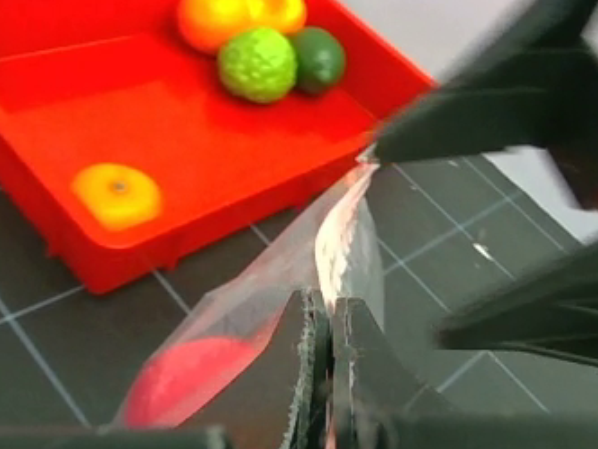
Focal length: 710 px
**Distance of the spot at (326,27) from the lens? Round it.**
0.79 meters

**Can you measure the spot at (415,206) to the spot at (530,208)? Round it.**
0.16 meters

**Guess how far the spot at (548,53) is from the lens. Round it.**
0.25 meters

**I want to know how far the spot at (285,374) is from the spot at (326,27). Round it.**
0.74 meters

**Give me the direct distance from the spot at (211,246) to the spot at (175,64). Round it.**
0.24 meters

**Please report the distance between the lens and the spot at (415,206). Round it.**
0.72 meters

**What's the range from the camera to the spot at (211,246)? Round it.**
0.58 meters

